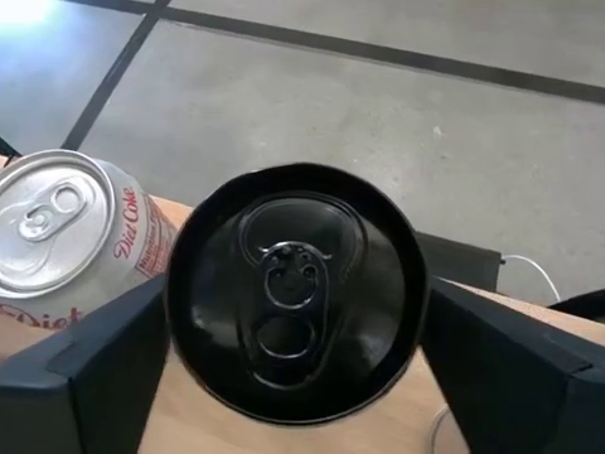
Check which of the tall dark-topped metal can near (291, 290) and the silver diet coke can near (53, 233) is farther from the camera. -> The silver diet coke can is further away.
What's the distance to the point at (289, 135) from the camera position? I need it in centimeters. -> Around 148 cm.
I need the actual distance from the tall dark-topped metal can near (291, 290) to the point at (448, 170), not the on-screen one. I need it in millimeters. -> I'd say 1412 mm.
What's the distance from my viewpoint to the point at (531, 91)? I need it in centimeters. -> It's roughly 151 cm from the lens.
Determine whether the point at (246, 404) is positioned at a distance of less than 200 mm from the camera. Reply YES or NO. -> YES
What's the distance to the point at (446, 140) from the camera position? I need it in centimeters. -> Roughly 145 cm.
